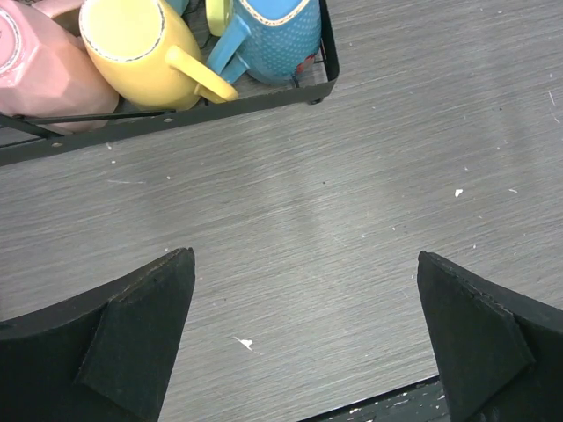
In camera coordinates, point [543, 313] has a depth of 81 millimeters.
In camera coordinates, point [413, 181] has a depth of 402 millimeters.
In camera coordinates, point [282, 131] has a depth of 396 millimeters.
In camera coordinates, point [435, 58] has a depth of 399 millimeters.
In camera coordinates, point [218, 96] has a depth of 323 millimeters.
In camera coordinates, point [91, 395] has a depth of 85 millimeters.
